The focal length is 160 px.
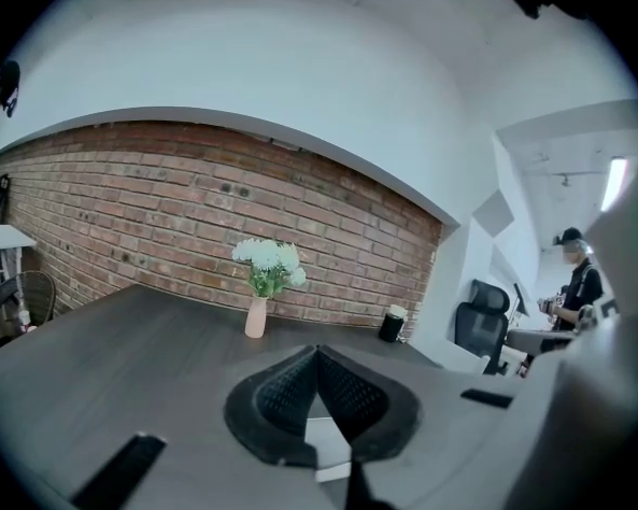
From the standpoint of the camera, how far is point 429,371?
42.4cm

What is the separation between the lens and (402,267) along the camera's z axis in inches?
31.29

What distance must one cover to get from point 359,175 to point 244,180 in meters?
0.48

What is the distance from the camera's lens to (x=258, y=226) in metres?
0.58

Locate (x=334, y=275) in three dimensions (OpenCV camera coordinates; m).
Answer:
(0.064, 0.089, 0.683)

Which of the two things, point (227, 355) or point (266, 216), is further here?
point (266, 216)

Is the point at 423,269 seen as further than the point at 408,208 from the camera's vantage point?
Yes

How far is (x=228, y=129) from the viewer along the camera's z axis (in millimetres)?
507

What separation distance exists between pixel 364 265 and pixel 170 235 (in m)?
0.81

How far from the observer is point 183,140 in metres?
0.46

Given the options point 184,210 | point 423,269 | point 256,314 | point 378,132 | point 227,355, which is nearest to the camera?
point 227,355

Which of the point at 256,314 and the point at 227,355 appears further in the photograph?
the point at 256,314

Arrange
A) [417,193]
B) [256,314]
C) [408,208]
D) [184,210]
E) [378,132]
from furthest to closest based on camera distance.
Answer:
[408,208], [417,193], [378,132], [184,210], [256,314]

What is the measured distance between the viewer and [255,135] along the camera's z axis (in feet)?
1.74

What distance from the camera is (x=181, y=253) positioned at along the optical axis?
0.50 m

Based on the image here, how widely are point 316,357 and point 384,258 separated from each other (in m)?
0.73

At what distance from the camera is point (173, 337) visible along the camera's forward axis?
0.958ft

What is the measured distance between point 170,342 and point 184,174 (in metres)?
0.58

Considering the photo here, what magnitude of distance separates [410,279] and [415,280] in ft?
0.16

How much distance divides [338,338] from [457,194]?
3.133 ft

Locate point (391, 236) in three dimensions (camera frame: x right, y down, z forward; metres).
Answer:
(0.350, -0.093, 0.756)

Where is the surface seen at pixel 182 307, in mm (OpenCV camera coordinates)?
(-463, 173, 435)

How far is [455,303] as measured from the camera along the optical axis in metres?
0.69
